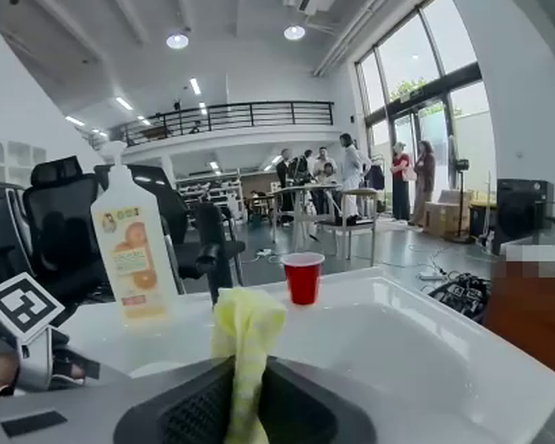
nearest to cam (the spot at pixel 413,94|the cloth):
The cloth.
